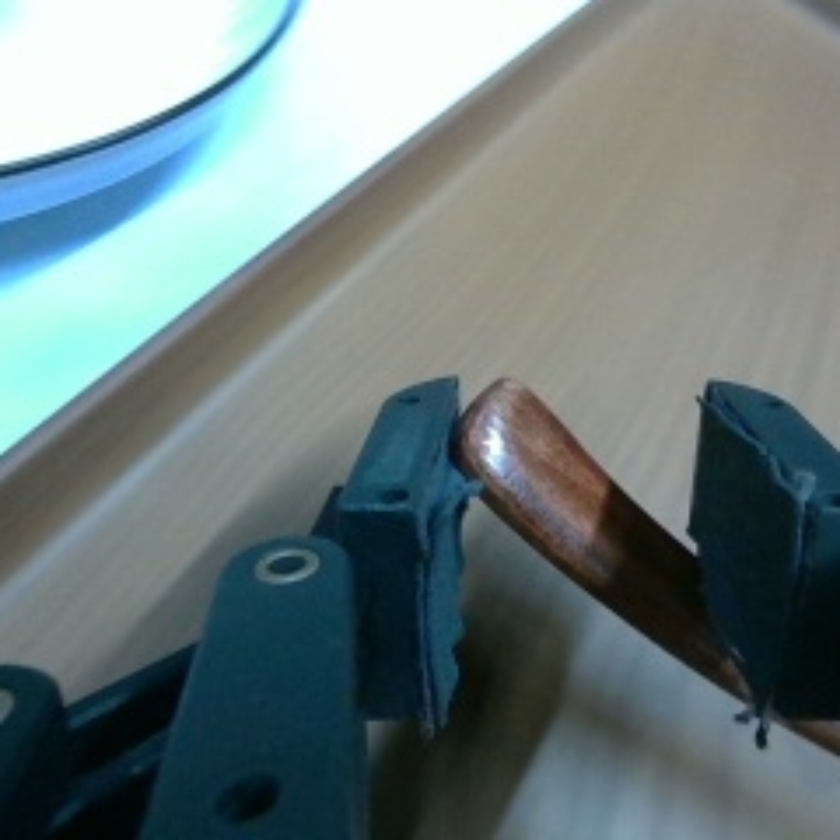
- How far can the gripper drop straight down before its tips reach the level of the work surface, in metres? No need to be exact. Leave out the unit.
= 0.02
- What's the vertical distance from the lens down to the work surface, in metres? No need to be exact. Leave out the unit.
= 0.11
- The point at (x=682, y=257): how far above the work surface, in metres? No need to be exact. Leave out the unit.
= 0.00
